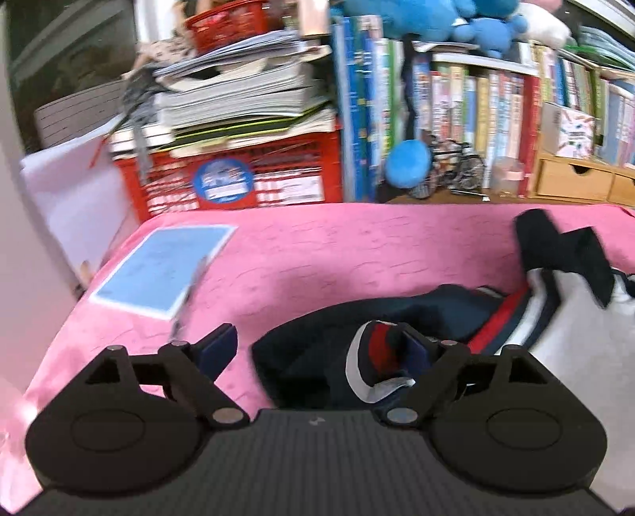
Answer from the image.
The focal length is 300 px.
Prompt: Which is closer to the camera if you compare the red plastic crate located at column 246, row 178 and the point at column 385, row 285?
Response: The point at column 385, row 285

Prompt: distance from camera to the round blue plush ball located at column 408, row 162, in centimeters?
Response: 38.8 centimeters

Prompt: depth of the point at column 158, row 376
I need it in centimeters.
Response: 7.9 centimeters

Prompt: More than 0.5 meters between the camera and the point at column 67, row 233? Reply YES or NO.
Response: NO

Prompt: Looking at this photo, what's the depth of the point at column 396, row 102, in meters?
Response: 0.378 meters

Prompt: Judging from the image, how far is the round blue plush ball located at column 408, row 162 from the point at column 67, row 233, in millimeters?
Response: 495 millimeters

